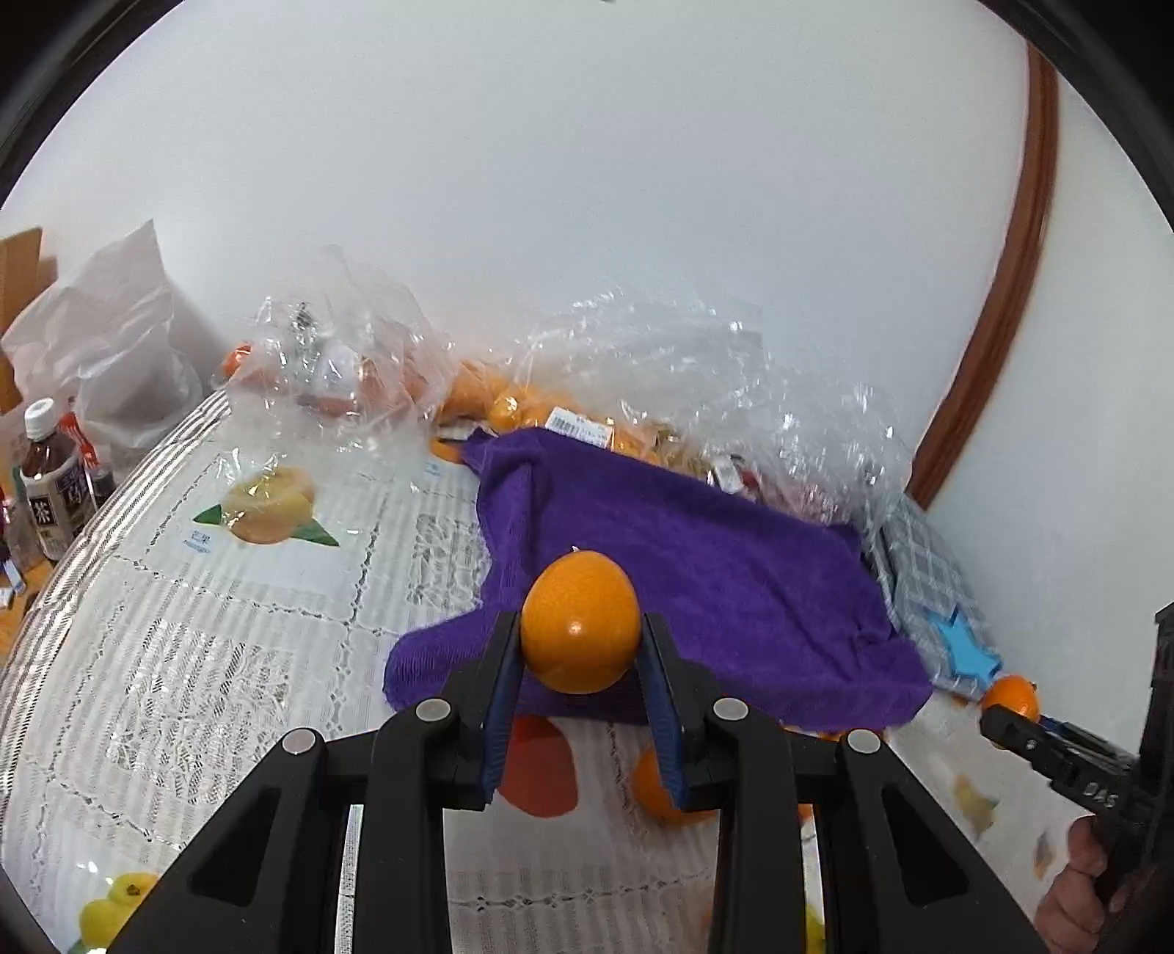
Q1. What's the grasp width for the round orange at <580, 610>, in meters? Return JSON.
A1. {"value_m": 0.029}

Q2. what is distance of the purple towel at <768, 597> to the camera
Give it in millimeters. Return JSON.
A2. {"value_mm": 326}

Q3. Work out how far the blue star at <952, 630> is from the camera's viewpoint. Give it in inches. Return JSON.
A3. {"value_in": 14.8}

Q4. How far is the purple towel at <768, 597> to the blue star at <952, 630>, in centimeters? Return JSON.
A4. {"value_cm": 29.6}

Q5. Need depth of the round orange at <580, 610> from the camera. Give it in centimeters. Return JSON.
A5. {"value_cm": 10.4}

